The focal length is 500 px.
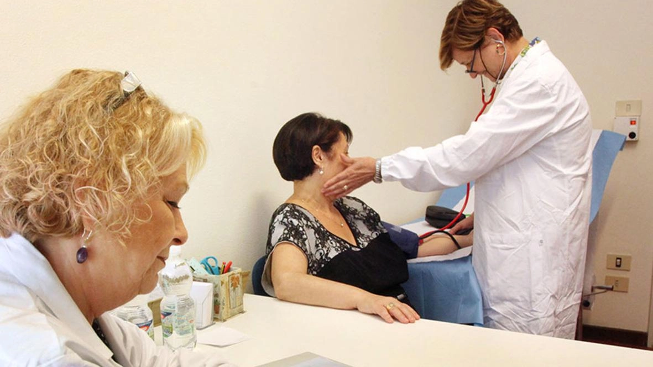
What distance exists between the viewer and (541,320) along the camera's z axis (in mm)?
1654

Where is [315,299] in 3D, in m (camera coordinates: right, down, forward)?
(-0.03, 0.34, 1.48)

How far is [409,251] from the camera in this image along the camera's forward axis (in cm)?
206

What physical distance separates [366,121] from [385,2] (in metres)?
0.69

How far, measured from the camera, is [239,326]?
4.49 feet

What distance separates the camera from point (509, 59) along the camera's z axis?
1.85 m

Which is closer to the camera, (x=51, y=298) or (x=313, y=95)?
(x=51, y=298)

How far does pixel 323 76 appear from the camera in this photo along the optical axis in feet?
7.23

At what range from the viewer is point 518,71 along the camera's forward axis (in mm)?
1757

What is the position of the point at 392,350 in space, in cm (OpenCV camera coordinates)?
(16, 39, 118)

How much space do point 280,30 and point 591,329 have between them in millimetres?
3082

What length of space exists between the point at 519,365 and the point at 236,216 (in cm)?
102

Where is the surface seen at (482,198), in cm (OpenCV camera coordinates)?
(56, 5, 180)

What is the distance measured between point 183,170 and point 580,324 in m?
2.92

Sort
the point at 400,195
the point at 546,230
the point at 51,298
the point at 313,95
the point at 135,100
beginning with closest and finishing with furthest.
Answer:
the point at 51,298, the point at 135,100, the point at 546,230, the point at 313,95, the point at 400,195

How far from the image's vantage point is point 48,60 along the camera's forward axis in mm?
1157

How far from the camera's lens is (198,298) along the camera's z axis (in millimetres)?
1341

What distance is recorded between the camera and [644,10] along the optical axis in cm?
329

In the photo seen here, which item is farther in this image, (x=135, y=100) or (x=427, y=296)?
(x=427, y=296)

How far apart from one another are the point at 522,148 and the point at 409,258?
26.0 inches

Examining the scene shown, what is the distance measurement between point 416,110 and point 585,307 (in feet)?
5.47

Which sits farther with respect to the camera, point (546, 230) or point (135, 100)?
point (546, 230)

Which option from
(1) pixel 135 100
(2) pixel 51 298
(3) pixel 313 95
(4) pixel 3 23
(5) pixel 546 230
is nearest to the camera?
(2) pixel 51 298
